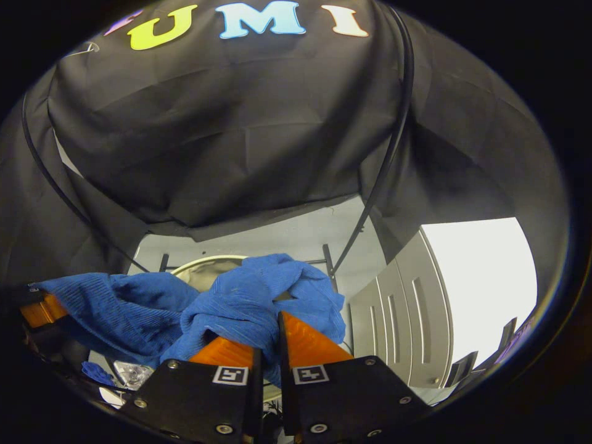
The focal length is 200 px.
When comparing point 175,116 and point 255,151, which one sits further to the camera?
point 255,151

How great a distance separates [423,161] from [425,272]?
713 millimetres

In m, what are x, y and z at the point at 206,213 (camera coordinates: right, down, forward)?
(-0.433, -0.051, 0.887)

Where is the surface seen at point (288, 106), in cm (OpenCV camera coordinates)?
(-1.3, -51.0, 65.1)

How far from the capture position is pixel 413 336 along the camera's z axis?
29.4 centimetres

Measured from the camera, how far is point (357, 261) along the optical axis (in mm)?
944

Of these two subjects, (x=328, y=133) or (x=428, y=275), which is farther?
(x=328, y=133)

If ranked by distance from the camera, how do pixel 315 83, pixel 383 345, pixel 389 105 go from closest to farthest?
pixel 383 345 → pixel 315 83 → pixel 389 105

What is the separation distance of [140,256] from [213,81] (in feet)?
3.393

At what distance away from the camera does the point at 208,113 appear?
0.570 m

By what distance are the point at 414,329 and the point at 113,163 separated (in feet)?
3.821

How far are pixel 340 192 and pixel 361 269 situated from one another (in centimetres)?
49.5

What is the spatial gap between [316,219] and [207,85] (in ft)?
2.976

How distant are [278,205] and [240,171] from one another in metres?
0.307

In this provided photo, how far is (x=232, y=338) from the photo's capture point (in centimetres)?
9.1

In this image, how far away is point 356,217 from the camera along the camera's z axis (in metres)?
1.111

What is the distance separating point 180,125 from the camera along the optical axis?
0.556 meters

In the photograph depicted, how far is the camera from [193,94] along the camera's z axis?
1.625 feet

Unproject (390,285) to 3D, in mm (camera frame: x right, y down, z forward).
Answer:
(249, 183, 446)

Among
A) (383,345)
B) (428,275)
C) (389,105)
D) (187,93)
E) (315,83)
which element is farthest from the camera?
(389,105)

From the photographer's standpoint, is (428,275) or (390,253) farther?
(390,253)

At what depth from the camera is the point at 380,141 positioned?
0.898m

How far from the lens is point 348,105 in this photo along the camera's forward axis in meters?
0.702
